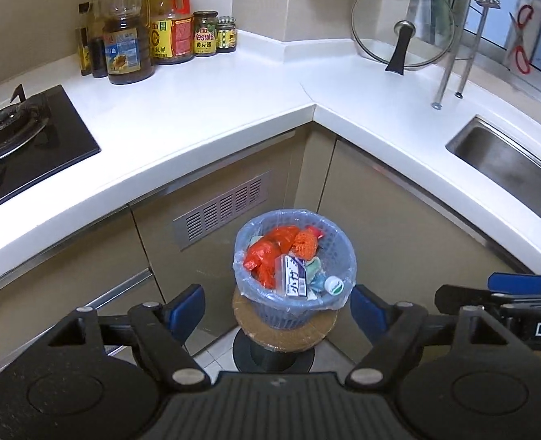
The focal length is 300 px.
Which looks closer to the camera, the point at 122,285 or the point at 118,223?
the point at 118,223

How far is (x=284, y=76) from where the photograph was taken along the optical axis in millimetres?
647

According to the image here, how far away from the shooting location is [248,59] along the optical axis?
0.724 meters

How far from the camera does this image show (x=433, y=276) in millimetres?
544

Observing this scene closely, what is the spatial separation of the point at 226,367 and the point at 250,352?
10.7 centimetres

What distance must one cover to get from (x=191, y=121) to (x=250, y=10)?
0.480m

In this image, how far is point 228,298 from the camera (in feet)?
2.732

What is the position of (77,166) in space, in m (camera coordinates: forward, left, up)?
(0.372, 0.278, 0.075)

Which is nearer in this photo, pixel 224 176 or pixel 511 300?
pixel 511 300

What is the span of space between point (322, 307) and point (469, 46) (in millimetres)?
982

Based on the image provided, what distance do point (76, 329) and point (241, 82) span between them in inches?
24.19

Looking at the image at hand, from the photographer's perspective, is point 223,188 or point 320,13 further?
point 320,13

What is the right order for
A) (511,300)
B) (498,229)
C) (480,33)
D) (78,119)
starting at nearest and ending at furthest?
(511,300), (498,229), (78,119), (480,33)

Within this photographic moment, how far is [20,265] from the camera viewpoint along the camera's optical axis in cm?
30.4

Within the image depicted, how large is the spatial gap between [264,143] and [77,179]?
33.1cm

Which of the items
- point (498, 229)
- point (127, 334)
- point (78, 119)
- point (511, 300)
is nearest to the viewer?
point (127, 334)

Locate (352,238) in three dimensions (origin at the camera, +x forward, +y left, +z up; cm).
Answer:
(68.3, -18.7, -4.2)

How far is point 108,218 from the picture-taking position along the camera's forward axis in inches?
15.47

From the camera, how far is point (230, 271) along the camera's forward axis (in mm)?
750

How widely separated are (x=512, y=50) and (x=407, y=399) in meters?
1.007

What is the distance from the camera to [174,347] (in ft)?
0.243

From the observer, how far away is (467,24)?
757 mm

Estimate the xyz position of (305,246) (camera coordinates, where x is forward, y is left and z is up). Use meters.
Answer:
(0.605, -0.070, -0.053)
